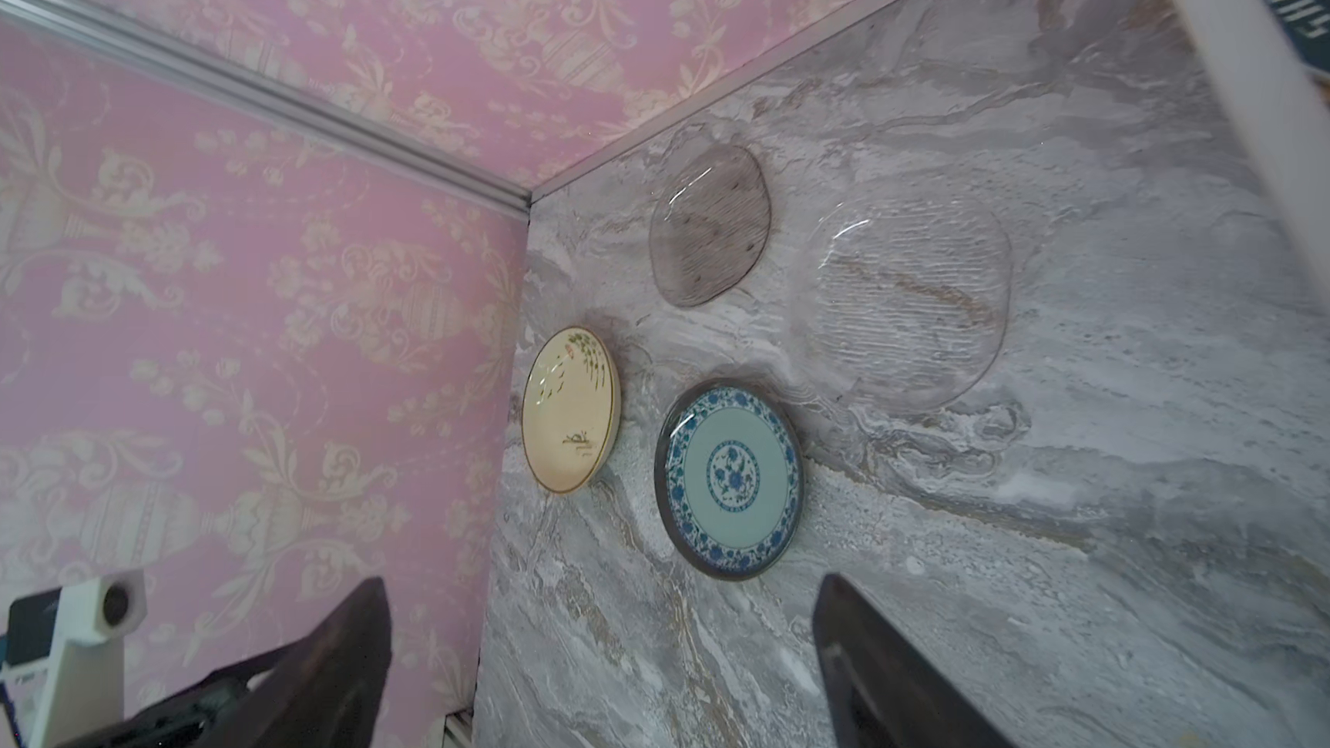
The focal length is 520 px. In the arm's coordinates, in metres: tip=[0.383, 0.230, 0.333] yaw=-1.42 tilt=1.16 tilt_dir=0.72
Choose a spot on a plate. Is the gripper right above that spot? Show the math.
Plate: at (729, 470)
Where the gripper would land: (1053, 569)
Offset right in the image ≈ -0.200 m
Offset up in the image ≈ 0.069 m
Image right, in the arm's axes = (cos(yaw), sin(yaw)) = (cos(-1.42), sin(-1.42)) = (0.150, -0.989)
Image up, in the arm's axes = (-sin(yaw), cos(yaw)) = (0.989, 0.150)
Move = offset right · image right + offset up · image up = -0.200 · (0.150, -0.989) + 0.069 · (0.989, 0.150) = (0.038, 0.208) m
Goal = tip + move = (0.383, 0.230) + (0.038, 0.208) = (0.421, 0.438) m
Distance to move = √(0.038² + 0.208²) = 0.211 m
Lined up (within 0.02 m)? 0.211 ≥ 0.02, so no
